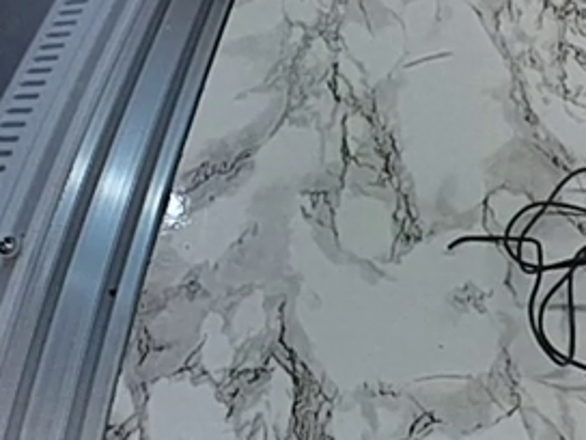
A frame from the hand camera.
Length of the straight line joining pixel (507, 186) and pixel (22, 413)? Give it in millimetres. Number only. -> 244
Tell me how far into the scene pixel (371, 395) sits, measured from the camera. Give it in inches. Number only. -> 11.4
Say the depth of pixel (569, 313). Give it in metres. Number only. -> 0.296
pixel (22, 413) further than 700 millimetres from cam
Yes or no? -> no
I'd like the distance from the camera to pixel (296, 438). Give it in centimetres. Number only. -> 28.3
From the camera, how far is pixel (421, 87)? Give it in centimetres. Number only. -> 38.4
